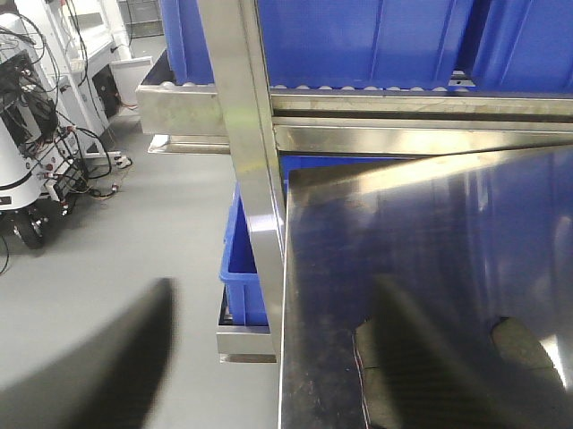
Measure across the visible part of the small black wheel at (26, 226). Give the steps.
Actual span ≈ 15.9 cm
Edges: (24, 211), (31, 248)
Span in pixels = √((31 - 24)² + (248 - 211)²) = 38 px
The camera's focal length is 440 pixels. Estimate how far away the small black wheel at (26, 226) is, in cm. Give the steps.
Distance = focal length · actual span / span in pixels = 440 · 15.9 / 38 = 184.1 cm
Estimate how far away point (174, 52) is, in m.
0.677
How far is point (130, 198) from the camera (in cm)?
207.2
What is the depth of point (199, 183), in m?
2.119
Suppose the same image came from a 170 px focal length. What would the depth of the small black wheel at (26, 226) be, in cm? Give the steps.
Distance = focal length · actual span / span in pixels = 170 · 15.9 / 38 = 71.1 cm
